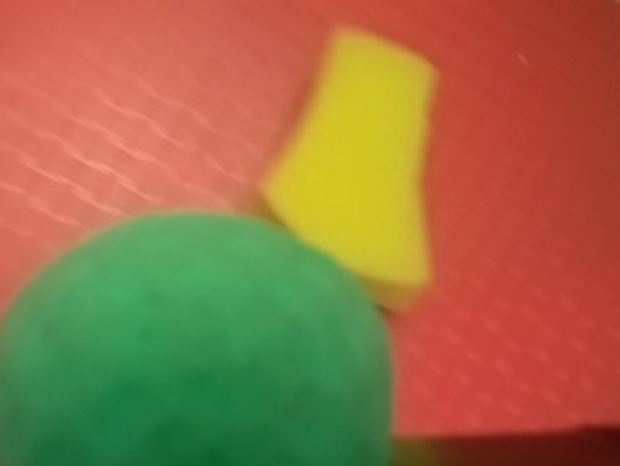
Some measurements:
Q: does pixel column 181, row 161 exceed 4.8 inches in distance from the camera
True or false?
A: true
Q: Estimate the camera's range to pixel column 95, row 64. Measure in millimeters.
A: 191 millimeters
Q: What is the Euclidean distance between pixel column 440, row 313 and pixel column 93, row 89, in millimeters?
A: 111 millimeters
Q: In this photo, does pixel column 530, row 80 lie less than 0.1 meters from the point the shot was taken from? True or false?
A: false
